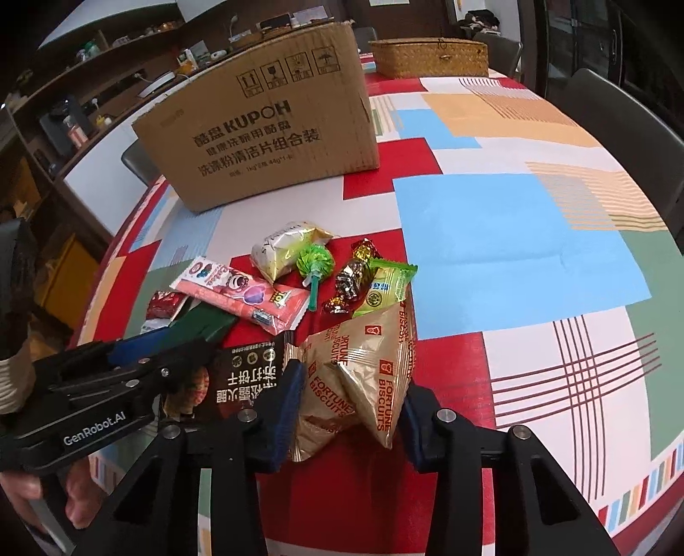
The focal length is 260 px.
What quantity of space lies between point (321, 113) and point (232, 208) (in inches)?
5.75

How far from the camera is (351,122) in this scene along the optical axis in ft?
0.62

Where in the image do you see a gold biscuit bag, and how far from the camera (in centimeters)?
(364, 372), 8.3 centimeters

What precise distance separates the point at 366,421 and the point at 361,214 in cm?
16.9

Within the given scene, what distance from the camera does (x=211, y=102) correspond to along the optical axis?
15.8 centimetres

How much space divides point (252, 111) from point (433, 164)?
17.6 centimetres

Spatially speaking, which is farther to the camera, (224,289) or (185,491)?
(224,289)

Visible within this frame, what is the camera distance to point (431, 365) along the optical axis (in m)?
0.14

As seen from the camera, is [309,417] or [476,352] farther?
[476,352]

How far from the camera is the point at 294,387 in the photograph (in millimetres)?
87

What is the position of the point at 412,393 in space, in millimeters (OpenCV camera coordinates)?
(23, 34, 84)

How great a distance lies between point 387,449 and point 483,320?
91 mm

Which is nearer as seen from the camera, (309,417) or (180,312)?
(309,417)

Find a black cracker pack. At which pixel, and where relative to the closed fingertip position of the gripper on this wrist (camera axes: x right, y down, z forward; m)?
(247,376), offset (-0.059, 0.011, 0.012)

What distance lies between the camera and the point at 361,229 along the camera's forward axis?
7.86 inches

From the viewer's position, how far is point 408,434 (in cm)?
7.3

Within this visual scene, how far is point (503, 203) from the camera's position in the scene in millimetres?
183

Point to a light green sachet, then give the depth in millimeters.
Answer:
(386, 284), 154 millimeters

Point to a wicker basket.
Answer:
(428, 57)

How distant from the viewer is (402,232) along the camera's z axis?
0.19 m

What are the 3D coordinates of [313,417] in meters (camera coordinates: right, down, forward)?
(-0.012, 0.047, 0.093)
